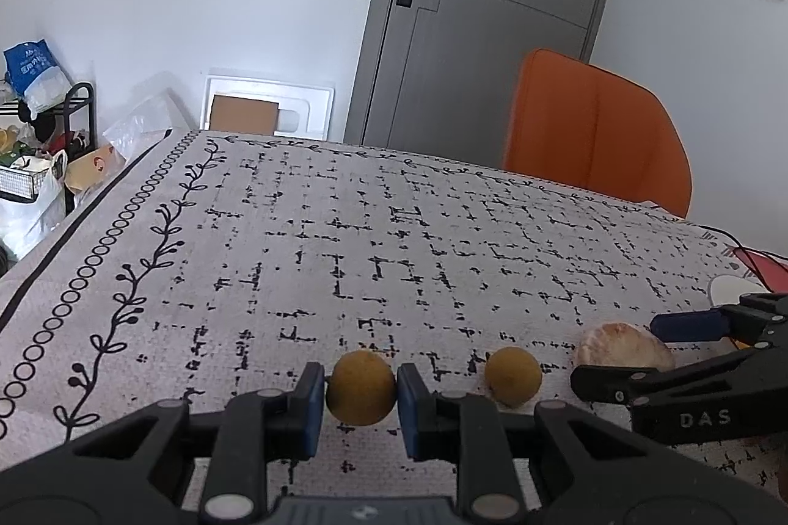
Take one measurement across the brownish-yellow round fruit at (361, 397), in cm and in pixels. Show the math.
Actual size: about 2.4 cm
Edges: (361, 350), (361, 425)
Size in the image = 425 - 350 = 75 px
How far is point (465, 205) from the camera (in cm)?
37.3
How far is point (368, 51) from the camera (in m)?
1.45
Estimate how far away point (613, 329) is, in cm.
22.8
